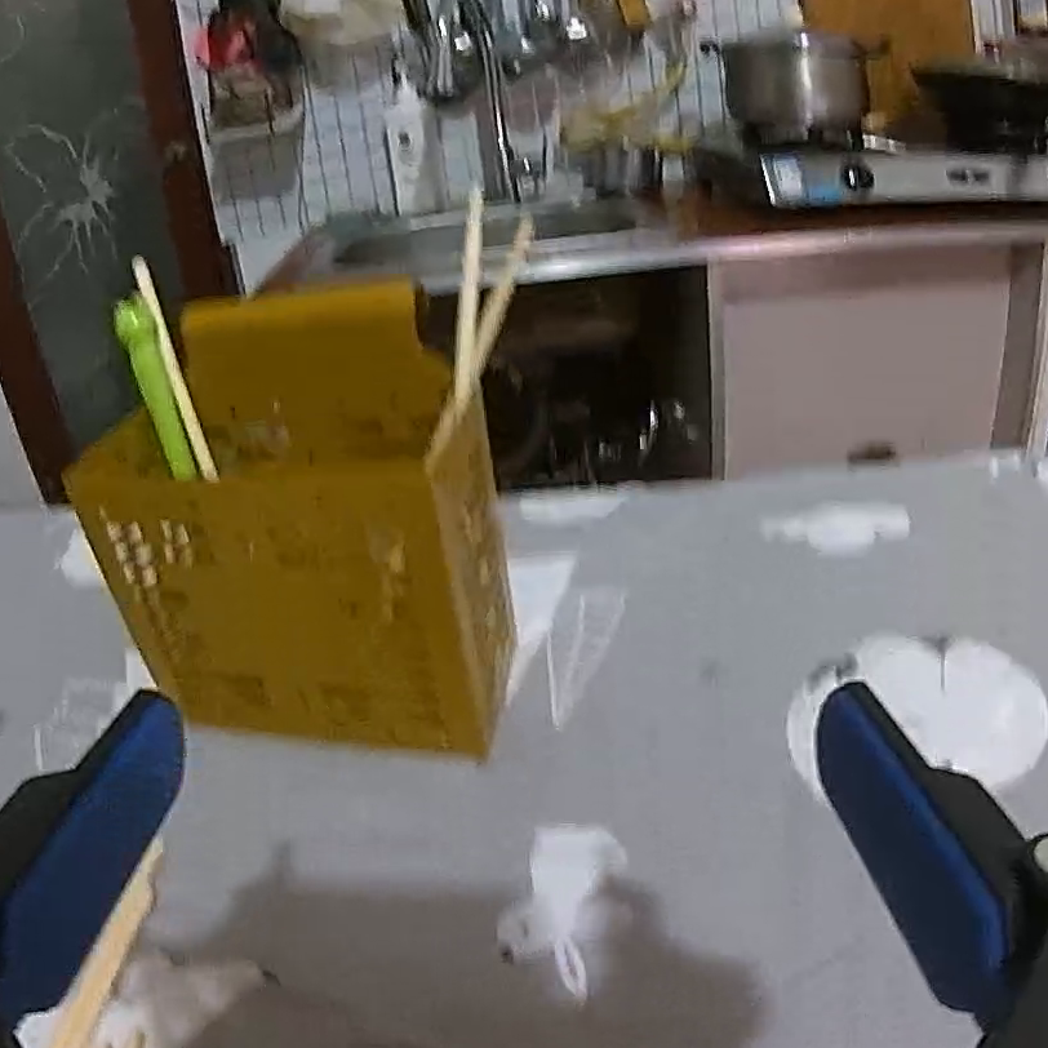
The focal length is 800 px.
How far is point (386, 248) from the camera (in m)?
1.187
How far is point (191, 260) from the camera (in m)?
1.516
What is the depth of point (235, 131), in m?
1.220
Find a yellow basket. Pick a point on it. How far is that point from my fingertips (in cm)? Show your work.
Where the fingertips would meet: pixel (502, 679), depth ≈ 12.9 cm
Yellow basket: pixel (324, 589), depth ≈ 26.9 cm
Ahead = object depth - fingertip depth = 26.9 - 12.9 = 14.0 cm
Right of the fingertips ≈ -6.0 cm
Down from the fingertips ≈ 0.8 cm
Total distance = √(ahead² + right² + down²) = √(14.0² + (-6.0)² + 0.8²) = 15.3 cm
